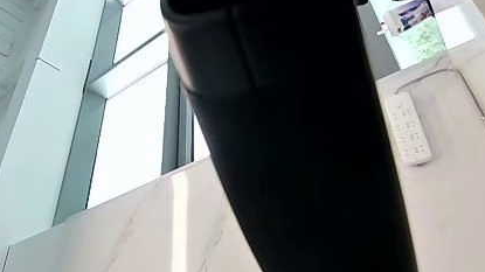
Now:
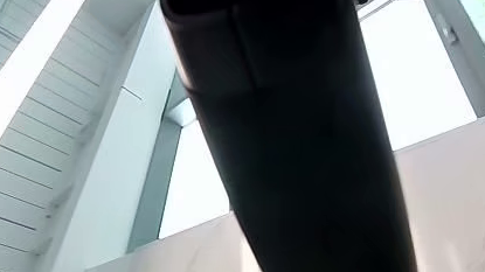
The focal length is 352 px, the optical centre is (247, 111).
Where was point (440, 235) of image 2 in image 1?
hidden
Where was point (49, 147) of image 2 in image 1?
out of view
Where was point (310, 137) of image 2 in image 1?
on the gripper
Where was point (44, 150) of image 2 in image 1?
out of view
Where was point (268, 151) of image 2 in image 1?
on the gripper
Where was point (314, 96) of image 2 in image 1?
on the gripper
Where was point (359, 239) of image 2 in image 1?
on the gripper
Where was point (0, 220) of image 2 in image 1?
out of view
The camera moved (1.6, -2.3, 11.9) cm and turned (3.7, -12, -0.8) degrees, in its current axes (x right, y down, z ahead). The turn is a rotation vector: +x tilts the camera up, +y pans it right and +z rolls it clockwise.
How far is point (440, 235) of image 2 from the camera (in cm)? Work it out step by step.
In image 1: hidden, so can't triangulate
Depth ≈ 77.6 cm
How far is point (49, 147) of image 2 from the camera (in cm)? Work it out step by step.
In image 1: out of view, so can't triangulate
Depth ≈ 230.0 cm
